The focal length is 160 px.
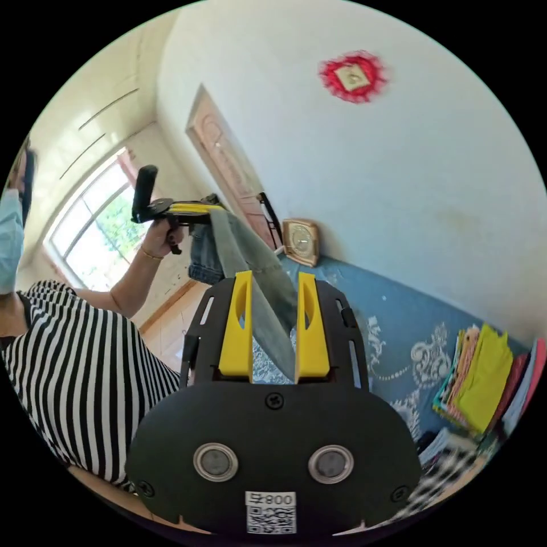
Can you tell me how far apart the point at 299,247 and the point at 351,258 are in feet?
1.234

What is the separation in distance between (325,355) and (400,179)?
0.773 metres

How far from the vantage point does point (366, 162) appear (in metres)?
0.519

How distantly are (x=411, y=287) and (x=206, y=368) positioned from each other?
1007 mm

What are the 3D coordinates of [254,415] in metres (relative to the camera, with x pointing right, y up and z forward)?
(-0.006, -0.044, 0.040)

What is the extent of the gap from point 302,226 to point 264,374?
92.9 centimetres

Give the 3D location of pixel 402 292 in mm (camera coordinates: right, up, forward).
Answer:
(703, -79, 695)

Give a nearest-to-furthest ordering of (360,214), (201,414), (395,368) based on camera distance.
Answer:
(201,414)
(395,368)
(360,214)

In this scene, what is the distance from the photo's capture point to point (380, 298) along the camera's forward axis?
74.2 centimetres

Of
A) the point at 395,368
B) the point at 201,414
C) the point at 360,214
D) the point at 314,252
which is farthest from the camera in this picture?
the point at 314,252

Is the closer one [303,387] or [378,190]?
[303,387]

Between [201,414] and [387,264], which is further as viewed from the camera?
[387,264]

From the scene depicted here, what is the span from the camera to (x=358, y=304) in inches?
30.92

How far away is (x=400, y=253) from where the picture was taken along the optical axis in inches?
25.36

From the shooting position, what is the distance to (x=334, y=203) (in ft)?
2.628

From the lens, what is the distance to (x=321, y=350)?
0.220ft

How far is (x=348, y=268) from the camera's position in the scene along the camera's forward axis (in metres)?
0.973

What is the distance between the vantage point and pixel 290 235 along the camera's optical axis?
3.807ft

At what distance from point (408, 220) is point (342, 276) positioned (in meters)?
0.519

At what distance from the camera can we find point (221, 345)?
0.222 feet

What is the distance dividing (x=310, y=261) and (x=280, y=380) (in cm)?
78.6

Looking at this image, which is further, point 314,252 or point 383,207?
point 314,252

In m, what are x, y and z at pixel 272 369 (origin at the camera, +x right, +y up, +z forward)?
(-0.002, -0.459, 0.726)
